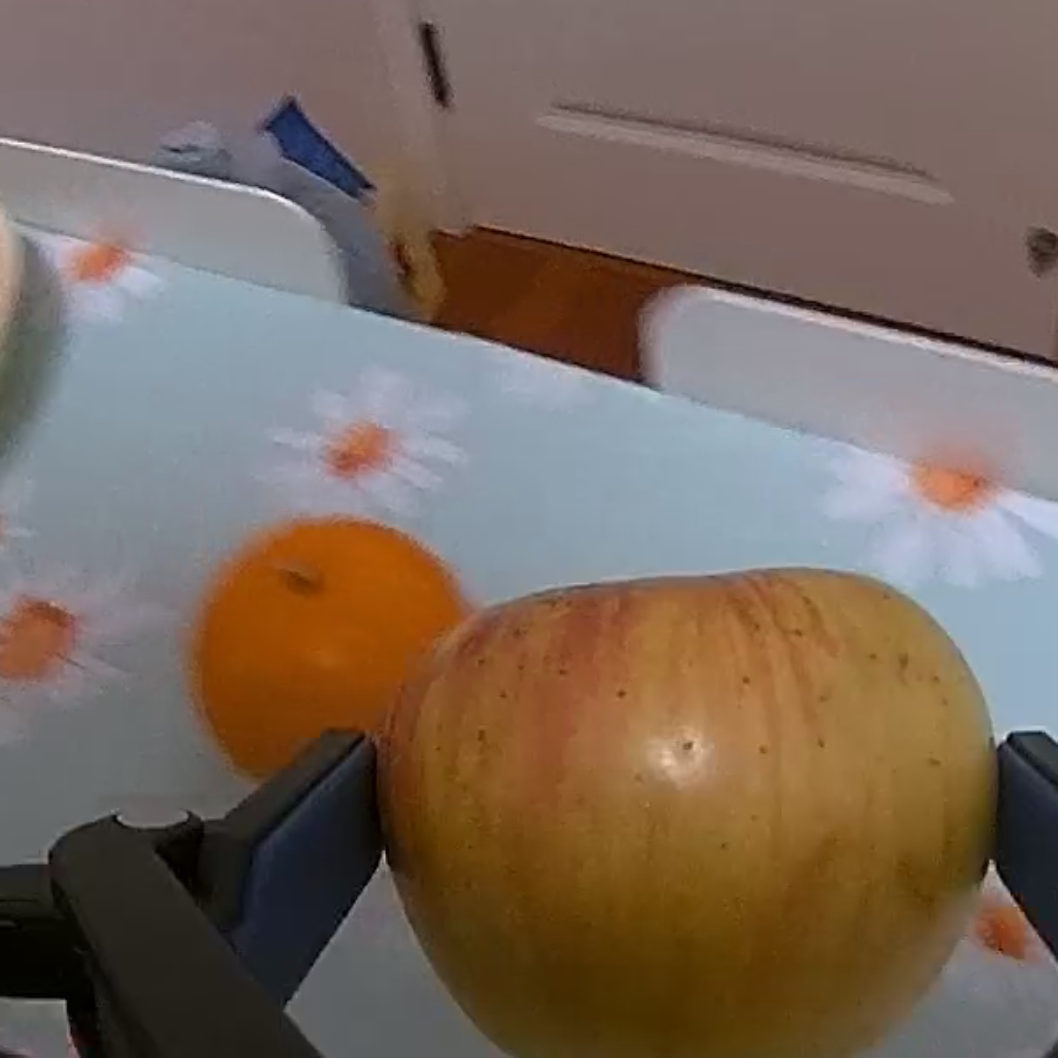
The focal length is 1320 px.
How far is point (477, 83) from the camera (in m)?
1.492
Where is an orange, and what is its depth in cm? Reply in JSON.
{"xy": [308, 636], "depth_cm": 24.2}
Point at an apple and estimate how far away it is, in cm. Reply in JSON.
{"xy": [687, 821], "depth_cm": 10.8}
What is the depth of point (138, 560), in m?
0.319
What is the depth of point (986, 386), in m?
0.294
